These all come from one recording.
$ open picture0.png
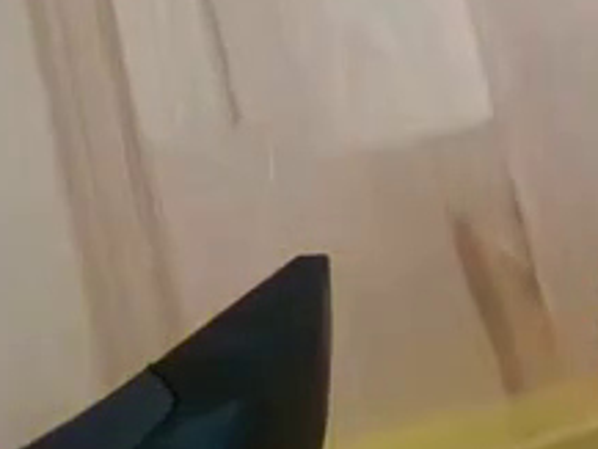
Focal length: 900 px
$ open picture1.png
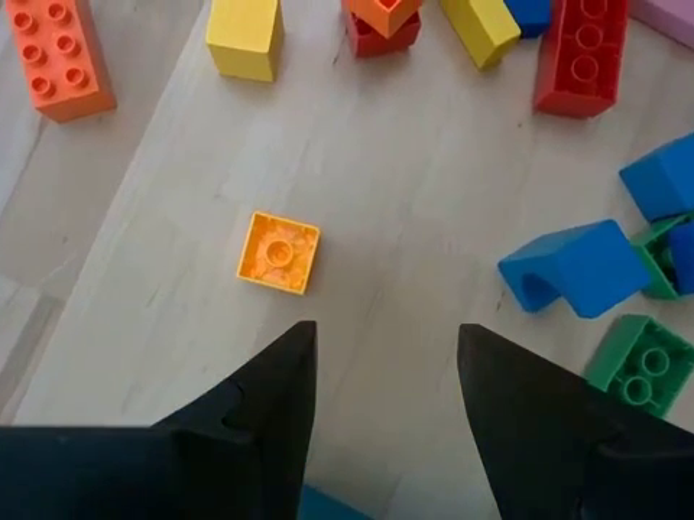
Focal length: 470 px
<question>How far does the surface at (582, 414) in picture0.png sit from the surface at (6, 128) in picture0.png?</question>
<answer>About 6.9 in.</answer>
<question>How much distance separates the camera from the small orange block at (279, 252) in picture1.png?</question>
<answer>About 8.6 in.</answer>
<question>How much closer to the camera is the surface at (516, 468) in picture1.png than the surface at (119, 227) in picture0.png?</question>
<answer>7.0 in.</answer>
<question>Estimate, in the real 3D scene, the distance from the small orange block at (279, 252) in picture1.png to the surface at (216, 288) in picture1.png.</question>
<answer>About 1.7 in.</answer>
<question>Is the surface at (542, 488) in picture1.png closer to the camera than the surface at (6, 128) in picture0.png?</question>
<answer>Yes.</answer>
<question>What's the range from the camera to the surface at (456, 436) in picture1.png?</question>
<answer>About 9.3 in.</answer>
